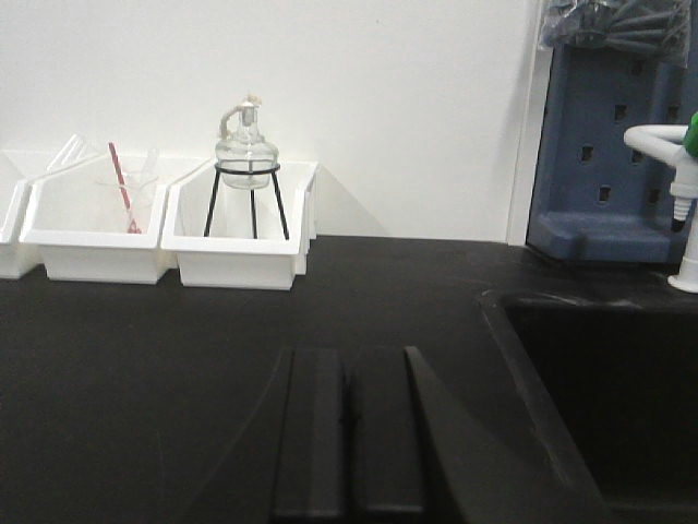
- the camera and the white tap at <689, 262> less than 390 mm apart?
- No
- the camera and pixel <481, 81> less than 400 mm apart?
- No
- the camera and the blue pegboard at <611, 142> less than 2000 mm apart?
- Yes
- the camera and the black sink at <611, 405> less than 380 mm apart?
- No
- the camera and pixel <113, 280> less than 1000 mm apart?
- Yes
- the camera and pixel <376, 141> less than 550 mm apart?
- No
